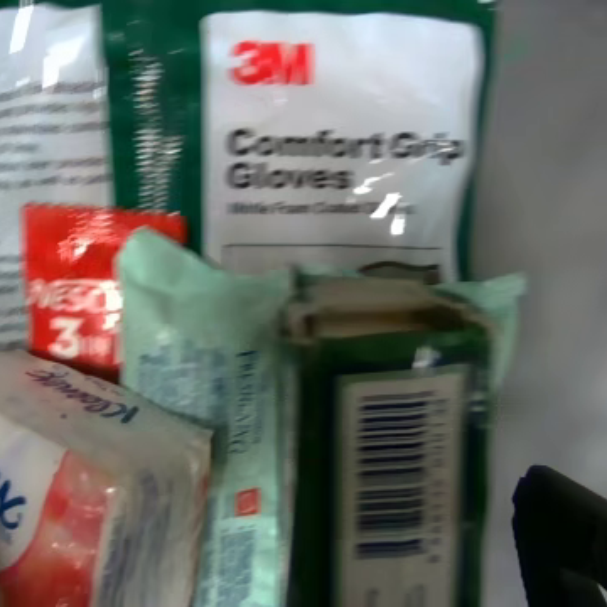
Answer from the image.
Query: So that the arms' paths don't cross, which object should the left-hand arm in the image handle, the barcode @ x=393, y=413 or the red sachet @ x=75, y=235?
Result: The red sachet
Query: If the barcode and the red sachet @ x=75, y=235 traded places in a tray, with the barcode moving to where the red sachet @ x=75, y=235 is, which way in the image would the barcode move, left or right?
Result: Left
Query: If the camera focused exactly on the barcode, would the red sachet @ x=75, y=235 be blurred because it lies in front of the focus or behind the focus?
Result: Behind the focus
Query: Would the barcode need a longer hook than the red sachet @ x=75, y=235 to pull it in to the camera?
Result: No
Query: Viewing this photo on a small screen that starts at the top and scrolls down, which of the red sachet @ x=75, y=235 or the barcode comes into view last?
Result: The barcode
